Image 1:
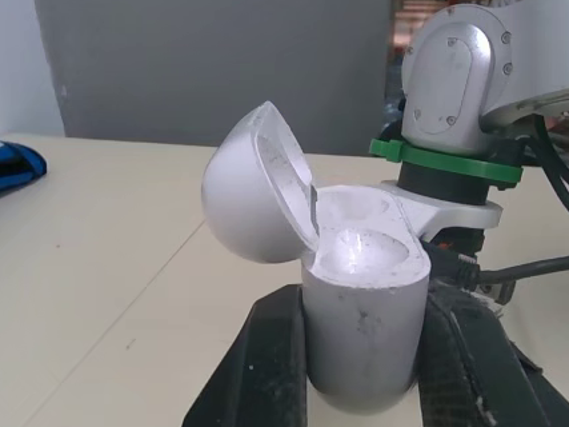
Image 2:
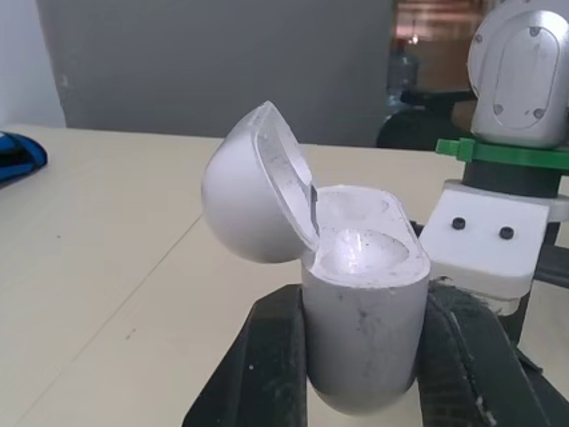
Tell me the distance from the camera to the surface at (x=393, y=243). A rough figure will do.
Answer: 86mm
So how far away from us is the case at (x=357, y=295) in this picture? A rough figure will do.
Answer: 76mm
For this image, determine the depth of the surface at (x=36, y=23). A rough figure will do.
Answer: 797mm
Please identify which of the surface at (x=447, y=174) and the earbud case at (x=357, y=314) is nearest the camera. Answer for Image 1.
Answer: The earbud case at (x=357, y=314)
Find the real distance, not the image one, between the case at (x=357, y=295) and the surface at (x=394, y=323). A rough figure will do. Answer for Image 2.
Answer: 8mm
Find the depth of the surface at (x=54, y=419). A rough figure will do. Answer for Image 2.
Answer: 279mm
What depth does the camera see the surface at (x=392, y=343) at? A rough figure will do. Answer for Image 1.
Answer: 78mm
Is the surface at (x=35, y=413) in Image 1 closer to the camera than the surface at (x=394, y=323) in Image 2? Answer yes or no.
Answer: No
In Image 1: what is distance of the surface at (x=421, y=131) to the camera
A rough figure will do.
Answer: 248mm
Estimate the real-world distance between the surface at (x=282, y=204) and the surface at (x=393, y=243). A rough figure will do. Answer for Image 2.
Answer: 20mm
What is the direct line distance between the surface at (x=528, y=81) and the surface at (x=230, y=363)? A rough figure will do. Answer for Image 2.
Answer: 207mm
